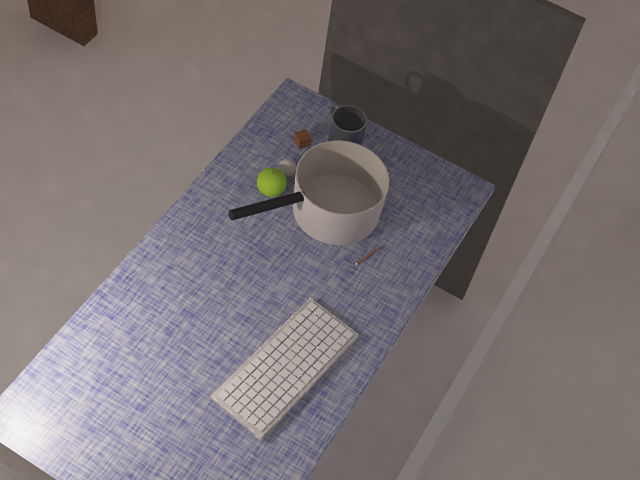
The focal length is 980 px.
<question>Please tell me the depth of the block at (302, 138) as seen from the camera. Give it in m.</question>
<answer>2.23 metres</answer>
<question>Which is nearer to the camera, would you say: the keyboard at (284, 368) or the mug at (347, 123)?</question>
<answer>the keyboard</answer>
<question>How far back from the lens is the pot at (333, 189) (m)?</question>
<answer>2.18 metres</answer>
<question>between pixel (314, 300) and pixel (376, 18) which is further from camera</question>
<answer>pixel (376, 18)</answer>
<question>Who is nearer to the camera, pixel (371, 169) or pixel (14, 377)?</question>
<answer>pixel (371, 169)</answer>
<question>Calculate the distance from pixel (343, 195) to the mug at (347, 123). Give it in m.</question>
<answer>0.19 metres</answer>
